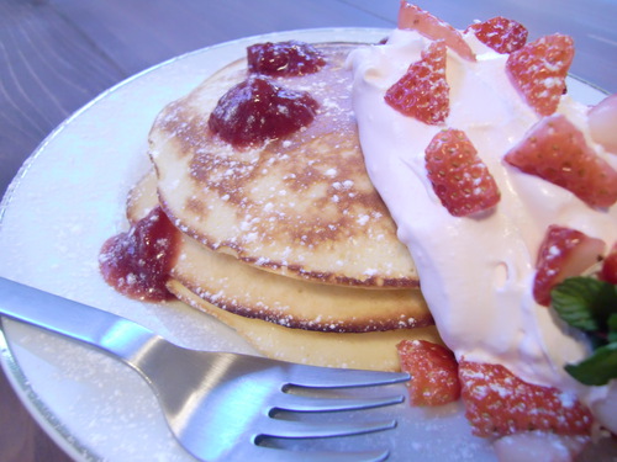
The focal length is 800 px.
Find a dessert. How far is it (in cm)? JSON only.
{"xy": [274, 214], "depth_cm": 25.9}
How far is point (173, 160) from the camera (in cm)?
29.1
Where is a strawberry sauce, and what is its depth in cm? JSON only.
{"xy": [141, 258], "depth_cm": 27.6}
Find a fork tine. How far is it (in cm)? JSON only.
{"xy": [321, 429], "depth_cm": 22.9}
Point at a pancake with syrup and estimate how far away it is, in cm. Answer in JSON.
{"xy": [293, 306], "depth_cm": 25.7}
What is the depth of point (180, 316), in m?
0.270
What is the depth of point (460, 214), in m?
0.231
